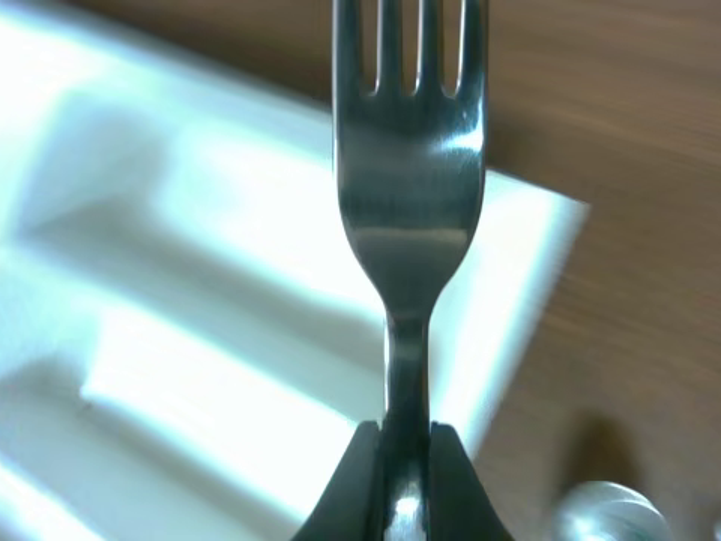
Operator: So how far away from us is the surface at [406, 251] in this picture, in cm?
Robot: ~8.4 centimetres.
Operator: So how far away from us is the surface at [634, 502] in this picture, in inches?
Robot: ~7.9 inches.
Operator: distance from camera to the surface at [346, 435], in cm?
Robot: ~25.1 centimetres.
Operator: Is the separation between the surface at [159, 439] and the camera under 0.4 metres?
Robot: Yes.
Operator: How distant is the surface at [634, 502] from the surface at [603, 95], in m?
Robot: ~0.191 metres.
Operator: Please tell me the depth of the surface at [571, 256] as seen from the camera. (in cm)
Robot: ~22.8 centimetres.
